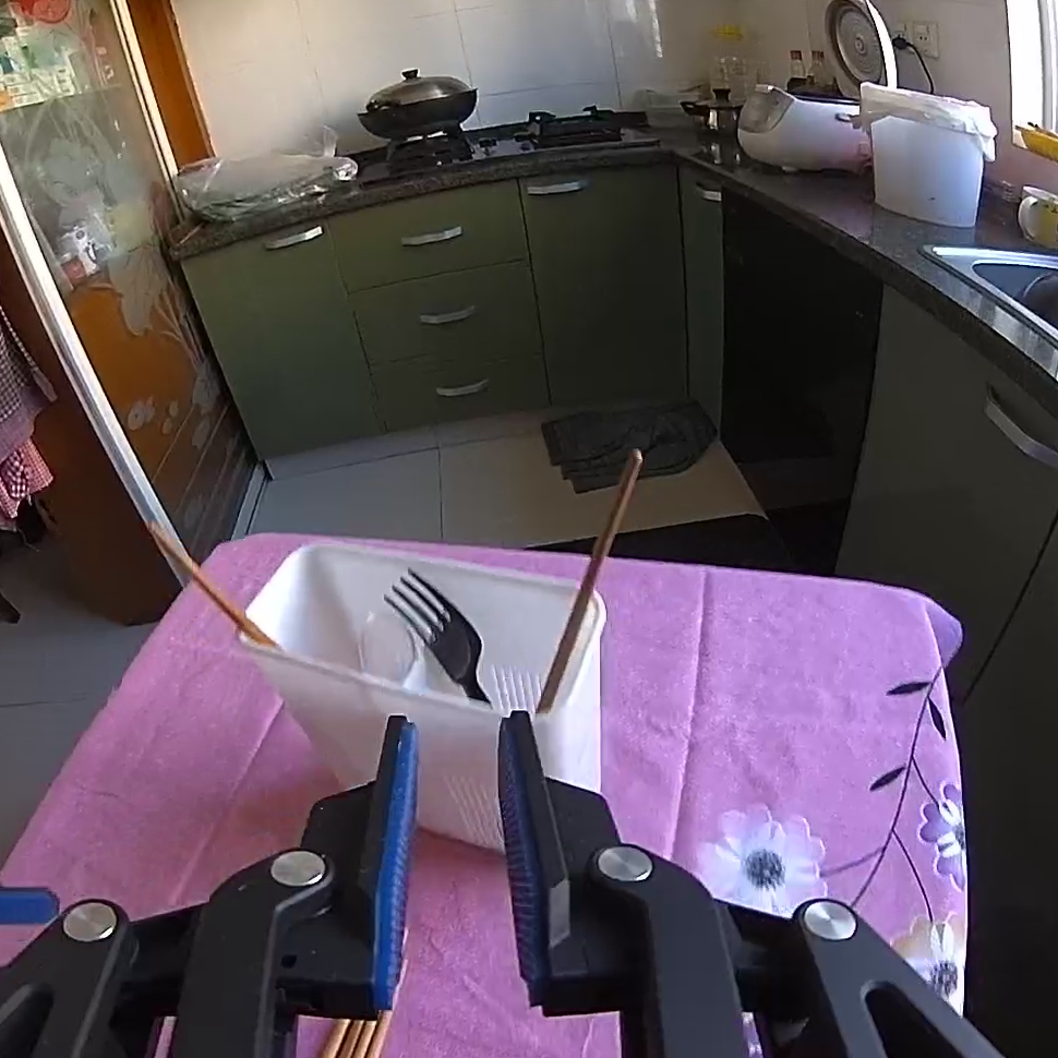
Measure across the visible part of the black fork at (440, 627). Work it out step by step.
Physical span ≈ 5.3 cm
Edge pixels: (401, 578), (477, 673)
Apparent span = sqrt((477 - 401)^2 + (673 - 578)^2) = 122 px
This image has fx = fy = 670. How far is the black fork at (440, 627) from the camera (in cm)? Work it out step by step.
Depth = focal length * physical span / apparent span = 670 * 5.3 / 122 = 29.1 cm
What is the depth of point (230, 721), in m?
0.446
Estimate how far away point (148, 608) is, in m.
1.589
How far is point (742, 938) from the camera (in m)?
0.071
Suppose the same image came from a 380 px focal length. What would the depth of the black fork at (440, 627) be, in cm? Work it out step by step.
Depth = focal length * physical span / apparent span = 380 * 5.3 / 122 = 16.5 cm
